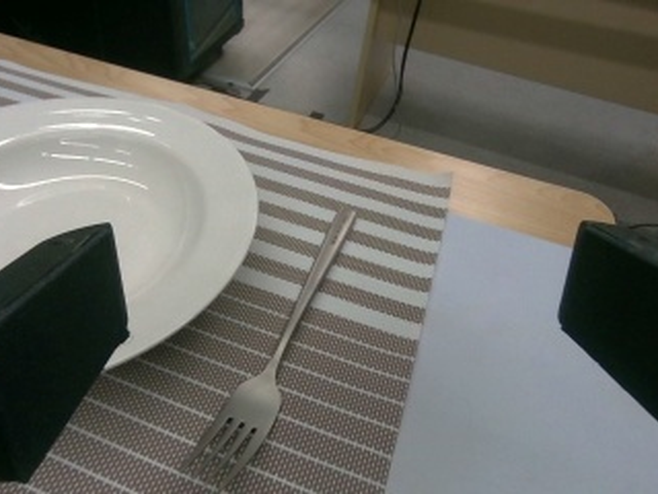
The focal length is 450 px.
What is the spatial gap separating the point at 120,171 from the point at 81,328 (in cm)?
23.4

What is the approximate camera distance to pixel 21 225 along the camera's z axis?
0.249 m

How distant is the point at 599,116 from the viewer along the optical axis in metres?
1.983

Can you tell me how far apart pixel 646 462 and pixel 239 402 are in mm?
192

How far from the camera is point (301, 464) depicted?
191 mm

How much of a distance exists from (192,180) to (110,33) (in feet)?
4.438

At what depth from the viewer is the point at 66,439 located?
184 mm

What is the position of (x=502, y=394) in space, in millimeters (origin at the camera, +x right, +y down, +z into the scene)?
(87, 74, 228)

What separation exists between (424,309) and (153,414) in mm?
151

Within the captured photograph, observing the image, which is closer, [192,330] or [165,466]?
[165,466]

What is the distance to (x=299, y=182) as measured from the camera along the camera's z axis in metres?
0.319

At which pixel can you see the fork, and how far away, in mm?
(280, 348), 224 mm

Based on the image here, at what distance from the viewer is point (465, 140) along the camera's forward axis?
5.683 ft

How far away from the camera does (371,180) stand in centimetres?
33.2

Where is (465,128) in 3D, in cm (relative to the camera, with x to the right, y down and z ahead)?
(54.0, -46.9, 179.5)

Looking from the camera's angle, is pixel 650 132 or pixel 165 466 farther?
pixel 650 132

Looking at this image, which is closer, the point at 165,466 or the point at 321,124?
the point at 165,466

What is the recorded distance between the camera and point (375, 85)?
165.9cm
